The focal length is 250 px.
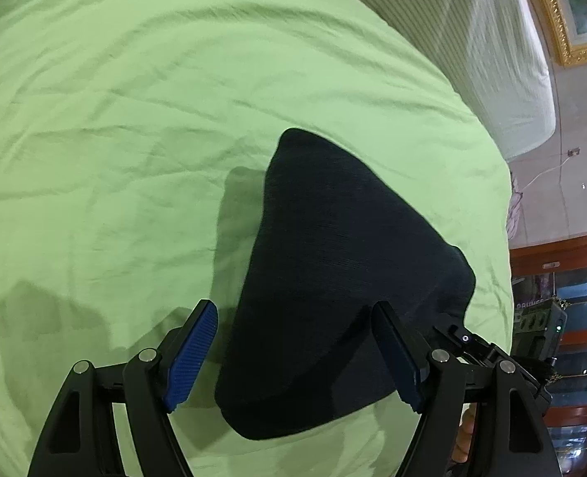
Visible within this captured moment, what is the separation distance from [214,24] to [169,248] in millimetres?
183

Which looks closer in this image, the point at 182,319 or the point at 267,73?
the point at 182,319

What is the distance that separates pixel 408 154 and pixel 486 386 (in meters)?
0.28

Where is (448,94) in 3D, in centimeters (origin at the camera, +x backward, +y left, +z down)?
(-38.8, -32.1, -29.7)

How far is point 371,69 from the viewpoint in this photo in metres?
0.26

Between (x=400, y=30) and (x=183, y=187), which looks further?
(x=400, y=30)

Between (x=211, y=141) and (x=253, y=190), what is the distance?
0.04 metres

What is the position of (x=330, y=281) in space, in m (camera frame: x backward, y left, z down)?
(-0.120, -0.018, 0.021)

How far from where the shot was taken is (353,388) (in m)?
0.12

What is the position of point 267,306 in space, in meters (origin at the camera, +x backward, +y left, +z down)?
(-0.119, 0.013, 0.033)

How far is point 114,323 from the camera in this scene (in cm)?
11.1

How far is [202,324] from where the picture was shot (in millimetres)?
94

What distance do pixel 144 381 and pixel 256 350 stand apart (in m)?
0.07

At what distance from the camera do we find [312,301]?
0.12 meters

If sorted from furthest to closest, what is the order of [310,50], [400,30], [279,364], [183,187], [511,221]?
[511,221], [400,30], [310,50], [183,187], [279,364]

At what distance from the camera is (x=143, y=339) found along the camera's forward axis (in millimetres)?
120

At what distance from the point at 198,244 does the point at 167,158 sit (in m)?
0.06

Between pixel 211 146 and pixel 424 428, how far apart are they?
175 millimetres

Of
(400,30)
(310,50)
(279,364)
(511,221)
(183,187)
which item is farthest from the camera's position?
(511,221)

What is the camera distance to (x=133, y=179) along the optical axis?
0.13 m

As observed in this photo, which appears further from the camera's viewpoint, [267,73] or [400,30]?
[400,30]

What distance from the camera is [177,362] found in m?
0.07

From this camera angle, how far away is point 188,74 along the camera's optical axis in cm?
13.9
